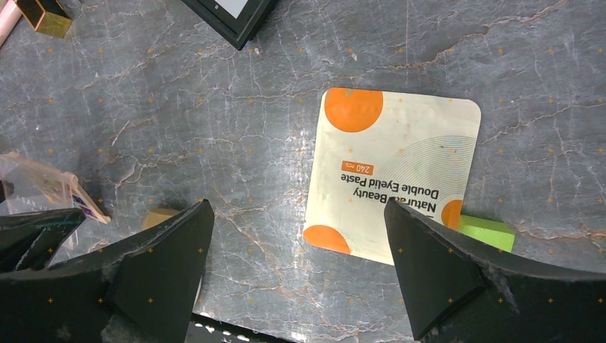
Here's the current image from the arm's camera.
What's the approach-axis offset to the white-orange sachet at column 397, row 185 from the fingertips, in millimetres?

~38 mm.

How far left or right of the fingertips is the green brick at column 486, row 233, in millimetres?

102 mm to the right.

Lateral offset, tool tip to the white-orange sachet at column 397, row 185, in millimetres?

63 mm to the right.

